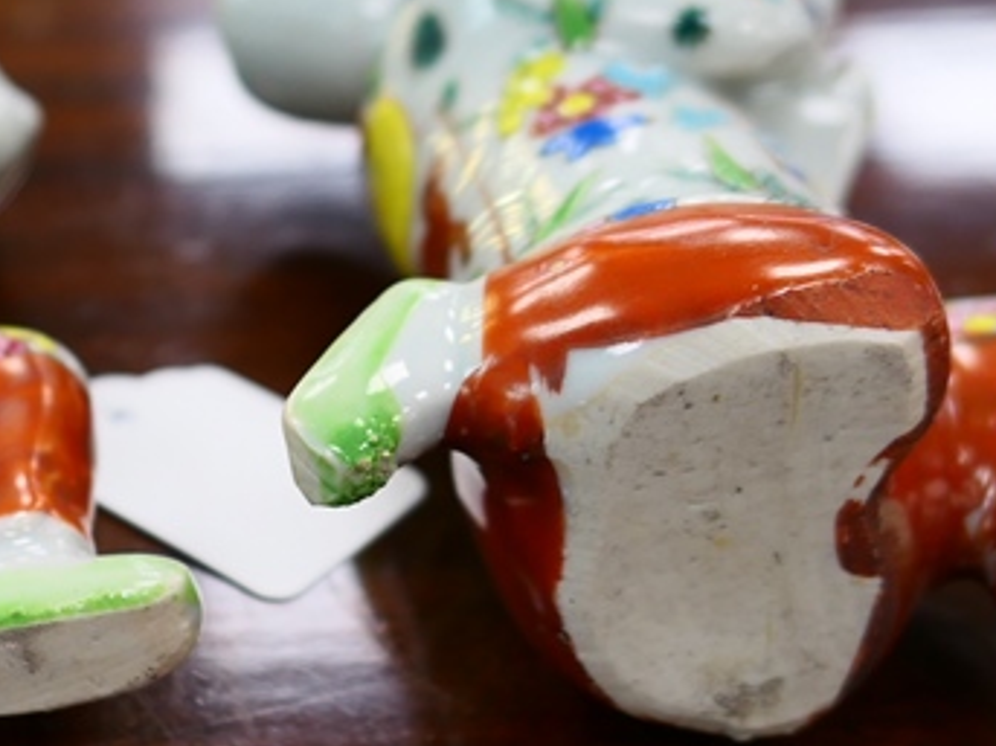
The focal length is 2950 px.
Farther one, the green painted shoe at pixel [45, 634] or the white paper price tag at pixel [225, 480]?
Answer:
the white paper price tag
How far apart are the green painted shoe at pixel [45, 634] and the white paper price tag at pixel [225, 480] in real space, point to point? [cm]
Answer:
9.0 centimetres
